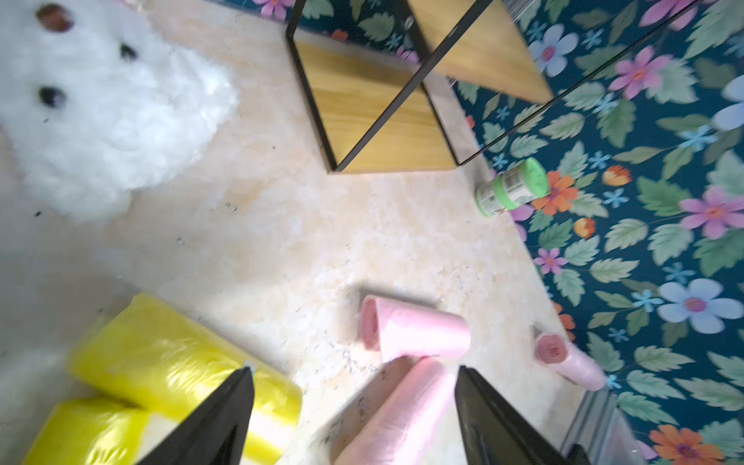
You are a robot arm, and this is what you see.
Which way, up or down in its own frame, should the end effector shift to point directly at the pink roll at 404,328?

Down.

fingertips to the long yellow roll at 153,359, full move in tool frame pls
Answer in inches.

Left 4.8in, down 1.7in, forward 1.8in.

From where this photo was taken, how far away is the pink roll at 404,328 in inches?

10.5in.

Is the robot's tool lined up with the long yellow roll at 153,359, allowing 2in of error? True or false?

False.

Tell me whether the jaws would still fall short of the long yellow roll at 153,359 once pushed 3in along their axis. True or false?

False.

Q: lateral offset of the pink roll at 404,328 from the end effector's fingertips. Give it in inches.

Right 1.8in.

